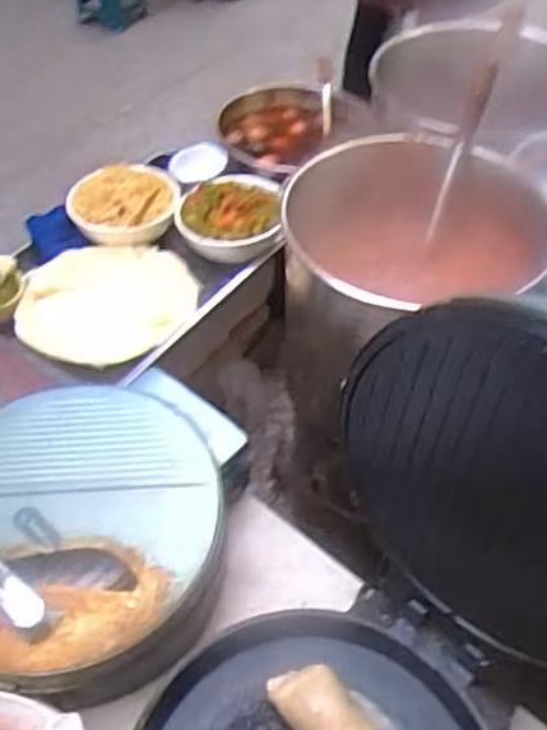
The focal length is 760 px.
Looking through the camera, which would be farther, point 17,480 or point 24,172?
point 24,172

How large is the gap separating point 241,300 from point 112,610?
32.64 inches

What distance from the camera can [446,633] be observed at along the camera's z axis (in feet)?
2.519

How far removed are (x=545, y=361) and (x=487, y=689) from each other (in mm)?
360

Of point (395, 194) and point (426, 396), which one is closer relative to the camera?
point (426, 396)

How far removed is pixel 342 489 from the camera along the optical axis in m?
1.145

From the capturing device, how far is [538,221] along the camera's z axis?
1020mm

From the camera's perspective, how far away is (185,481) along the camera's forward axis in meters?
0.862

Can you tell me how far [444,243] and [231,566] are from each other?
53.0 cm

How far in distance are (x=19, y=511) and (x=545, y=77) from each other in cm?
104.7

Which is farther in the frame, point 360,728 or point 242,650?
point 242,650

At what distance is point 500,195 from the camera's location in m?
1.045

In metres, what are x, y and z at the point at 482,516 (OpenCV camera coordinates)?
(0.182, 0.131, 0.679)

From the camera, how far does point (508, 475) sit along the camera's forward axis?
0.644 m

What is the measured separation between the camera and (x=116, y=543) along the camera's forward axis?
32.15 inches

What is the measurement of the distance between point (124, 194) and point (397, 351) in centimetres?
79.7

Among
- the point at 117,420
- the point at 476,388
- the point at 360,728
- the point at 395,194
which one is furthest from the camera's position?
the point at 395,194

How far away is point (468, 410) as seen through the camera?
63.8cm

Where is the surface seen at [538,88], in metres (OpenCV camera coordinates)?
(0.442, -0.460, 1.255)

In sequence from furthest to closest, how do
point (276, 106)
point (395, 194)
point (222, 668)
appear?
point (276, 106) > point (395, 194) > point (222, 668)

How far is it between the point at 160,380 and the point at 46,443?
15.5 centimetres

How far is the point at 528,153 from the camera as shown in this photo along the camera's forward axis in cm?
105.8

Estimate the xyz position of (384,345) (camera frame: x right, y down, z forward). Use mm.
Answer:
(96, -18, 665)
